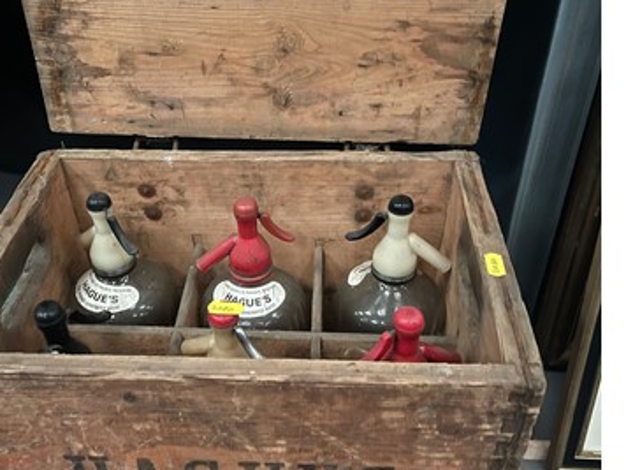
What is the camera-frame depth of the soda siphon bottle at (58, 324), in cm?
83.3
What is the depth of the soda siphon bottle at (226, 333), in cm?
80.6
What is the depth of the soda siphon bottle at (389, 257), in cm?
95.7
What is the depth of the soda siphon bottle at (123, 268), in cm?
99.6
